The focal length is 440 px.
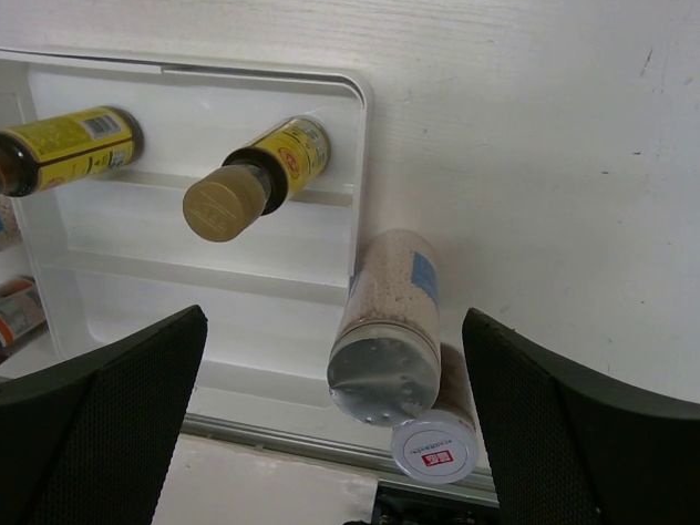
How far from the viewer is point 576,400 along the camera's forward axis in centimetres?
7.5

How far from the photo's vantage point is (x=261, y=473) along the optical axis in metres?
0.47

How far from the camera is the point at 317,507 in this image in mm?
483

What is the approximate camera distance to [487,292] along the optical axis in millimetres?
349

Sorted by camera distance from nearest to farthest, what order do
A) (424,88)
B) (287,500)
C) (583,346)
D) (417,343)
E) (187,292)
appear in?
(417,343), (424,88), (583,346), (187,292), (287,500)

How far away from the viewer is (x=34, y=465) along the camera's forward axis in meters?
0.07

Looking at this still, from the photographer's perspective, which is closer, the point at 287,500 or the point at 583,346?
the point at 583,346

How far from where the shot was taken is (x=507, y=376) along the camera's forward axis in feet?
0.35

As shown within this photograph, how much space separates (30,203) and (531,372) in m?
0.39

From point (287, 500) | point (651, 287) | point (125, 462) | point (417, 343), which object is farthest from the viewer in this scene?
point (287, 500)

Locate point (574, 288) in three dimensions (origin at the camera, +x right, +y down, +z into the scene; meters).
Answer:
(0.175, 0.020, 0.335)

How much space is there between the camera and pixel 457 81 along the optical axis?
291 mm

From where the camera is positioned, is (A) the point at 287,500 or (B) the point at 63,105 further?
(A) the point at 287,500

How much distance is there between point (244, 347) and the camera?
1.332 ft

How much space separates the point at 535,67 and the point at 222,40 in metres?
0.21

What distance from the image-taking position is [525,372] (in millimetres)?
95

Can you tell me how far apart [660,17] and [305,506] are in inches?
21.13

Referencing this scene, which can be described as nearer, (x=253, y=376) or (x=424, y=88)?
(x=424, y=88)

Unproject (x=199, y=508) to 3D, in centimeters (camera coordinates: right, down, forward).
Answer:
(-18.3, 30.1, 52.0)

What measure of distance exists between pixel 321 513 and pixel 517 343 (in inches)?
18.43

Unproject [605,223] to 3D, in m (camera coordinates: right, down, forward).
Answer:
(0.185, -0.028, 0.312)

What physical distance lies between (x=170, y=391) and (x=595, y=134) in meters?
0.30
